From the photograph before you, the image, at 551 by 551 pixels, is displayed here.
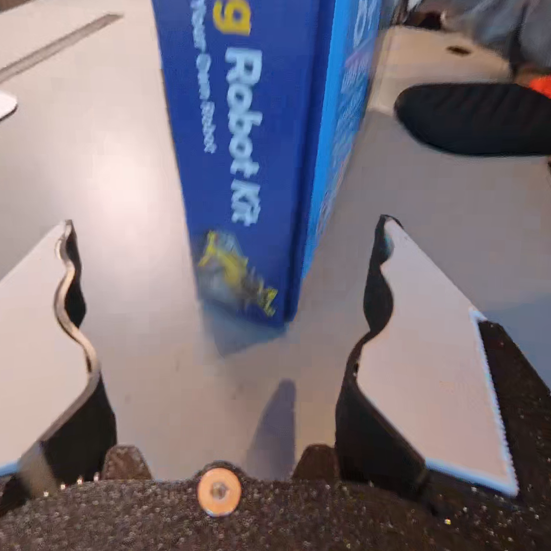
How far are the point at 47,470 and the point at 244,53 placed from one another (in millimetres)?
126

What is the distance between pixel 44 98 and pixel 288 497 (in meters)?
0.466

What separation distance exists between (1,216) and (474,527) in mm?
318

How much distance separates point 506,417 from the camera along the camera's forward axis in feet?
0.242

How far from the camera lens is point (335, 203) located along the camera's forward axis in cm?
31.5

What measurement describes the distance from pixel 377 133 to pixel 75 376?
39.3 cm

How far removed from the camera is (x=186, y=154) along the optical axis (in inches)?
6.16

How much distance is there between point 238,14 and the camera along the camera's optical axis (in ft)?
0.372

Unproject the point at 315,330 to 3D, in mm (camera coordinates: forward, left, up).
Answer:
(235, -22, -32)

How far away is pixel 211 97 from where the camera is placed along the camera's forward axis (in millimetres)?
135

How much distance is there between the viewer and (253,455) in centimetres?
18.5

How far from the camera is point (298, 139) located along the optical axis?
13.5 cm

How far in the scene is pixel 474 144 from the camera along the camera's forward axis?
1.237ft

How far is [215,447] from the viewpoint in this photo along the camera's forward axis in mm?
184

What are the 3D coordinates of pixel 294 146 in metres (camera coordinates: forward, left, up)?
(0.138, -0.006, 0.048)

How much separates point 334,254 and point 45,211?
0.222 metres

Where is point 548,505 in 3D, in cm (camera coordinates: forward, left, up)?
(6.2, -3.9, -3.3)
